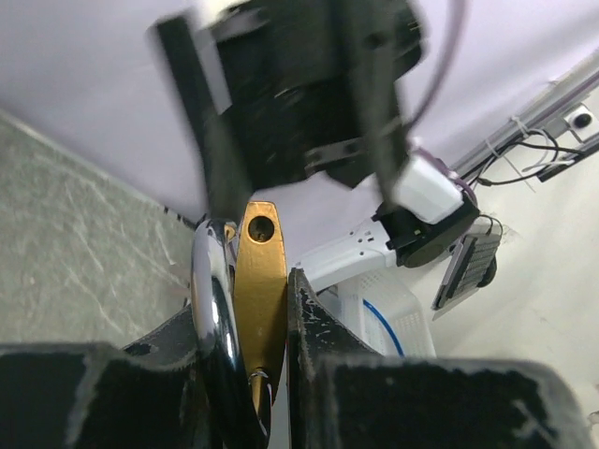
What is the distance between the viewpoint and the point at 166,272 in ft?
2.209

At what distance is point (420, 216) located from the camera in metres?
0.506

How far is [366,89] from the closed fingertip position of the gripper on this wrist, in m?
0.094

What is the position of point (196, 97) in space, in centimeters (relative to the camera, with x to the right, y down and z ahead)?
(-4.9, -6.1, 19.1)

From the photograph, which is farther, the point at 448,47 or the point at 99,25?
the point at 448,47

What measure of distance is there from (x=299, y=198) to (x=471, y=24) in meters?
0.418

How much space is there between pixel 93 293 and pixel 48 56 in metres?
0.391

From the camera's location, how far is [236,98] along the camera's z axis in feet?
0.711

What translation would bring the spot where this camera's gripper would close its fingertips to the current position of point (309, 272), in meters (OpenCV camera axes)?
(0.025, 0.048, 0.409)

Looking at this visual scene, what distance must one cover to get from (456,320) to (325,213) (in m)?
0.925

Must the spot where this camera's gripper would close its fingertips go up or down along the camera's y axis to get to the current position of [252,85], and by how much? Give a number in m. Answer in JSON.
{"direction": "up", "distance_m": 0.092}

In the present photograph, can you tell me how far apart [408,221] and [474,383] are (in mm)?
529

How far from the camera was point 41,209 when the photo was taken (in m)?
0.577

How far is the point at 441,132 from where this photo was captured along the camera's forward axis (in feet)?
2.461

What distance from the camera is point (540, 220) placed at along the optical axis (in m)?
1.177

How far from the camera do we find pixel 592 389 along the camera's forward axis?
6.578 feet

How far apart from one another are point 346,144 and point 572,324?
1.755 m

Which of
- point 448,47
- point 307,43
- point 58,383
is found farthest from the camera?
point 448,47

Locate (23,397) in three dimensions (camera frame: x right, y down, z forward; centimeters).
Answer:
(-2.2, 1.4, 3.1)

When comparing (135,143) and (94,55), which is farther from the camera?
(135,143)

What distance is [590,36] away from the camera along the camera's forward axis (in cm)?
65.6

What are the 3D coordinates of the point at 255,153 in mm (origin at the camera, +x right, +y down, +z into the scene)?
(-25, -40, 227)

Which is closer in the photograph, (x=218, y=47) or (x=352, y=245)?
(x=218, y=47)

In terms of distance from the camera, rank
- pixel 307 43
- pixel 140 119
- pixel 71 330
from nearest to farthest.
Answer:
1. pixel 307 43
2. pixel 71 330
3. pixel 140 119

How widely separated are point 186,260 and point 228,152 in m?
0.546

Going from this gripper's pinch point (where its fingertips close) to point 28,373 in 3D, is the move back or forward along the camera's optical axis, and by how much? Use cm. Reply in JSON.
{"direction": "back", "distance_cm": 11.7}

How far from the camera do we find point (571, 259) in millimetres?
1312
